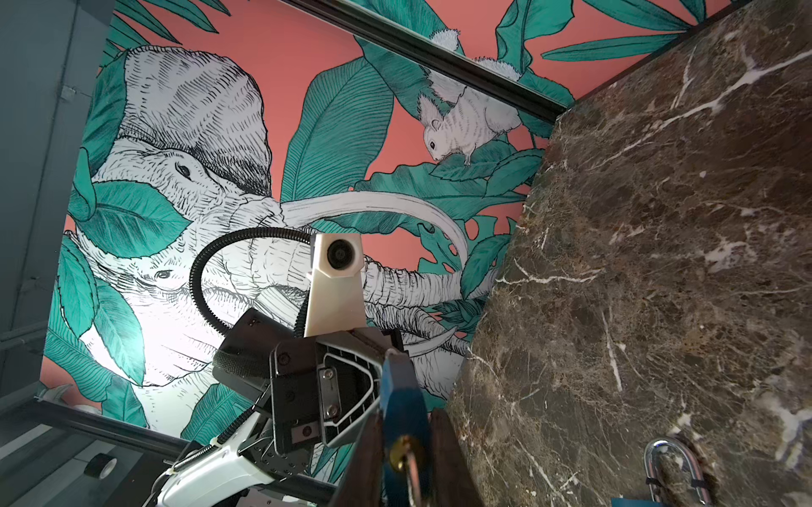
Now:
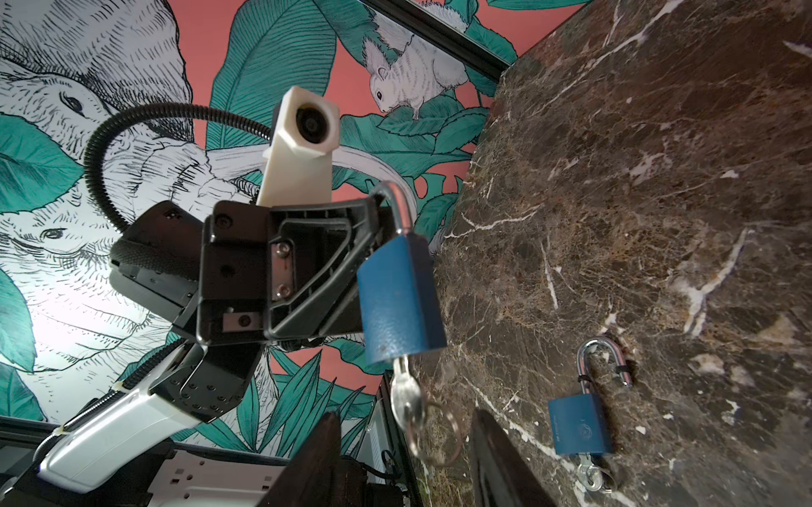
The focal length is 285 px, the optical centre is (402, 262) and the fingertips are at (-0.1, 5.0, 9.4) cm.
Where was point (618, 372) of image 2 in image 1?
[695, 486]
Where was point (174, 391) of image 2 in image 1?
[257, 456]
